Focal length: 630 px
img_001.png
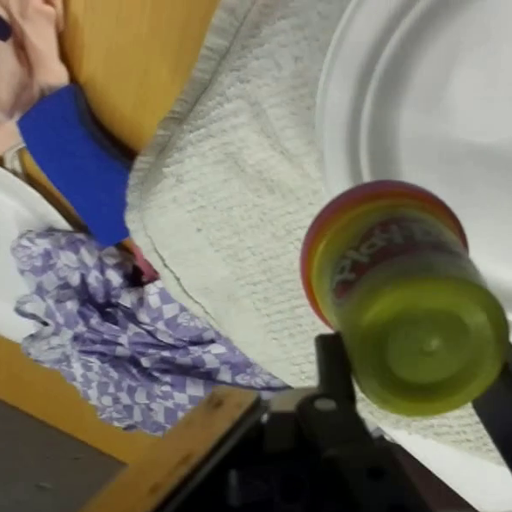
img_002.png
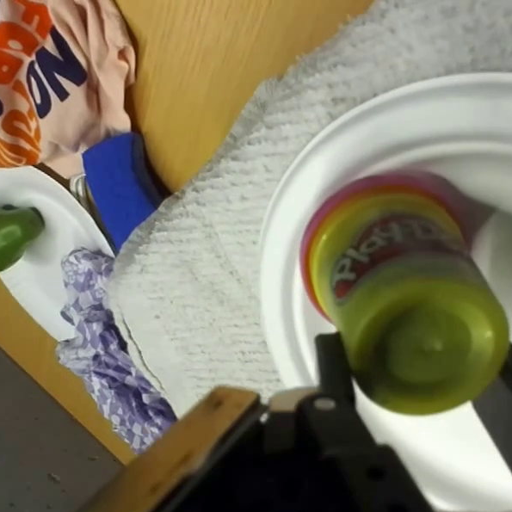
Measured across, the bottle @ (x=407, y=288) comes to 1.4 inches.
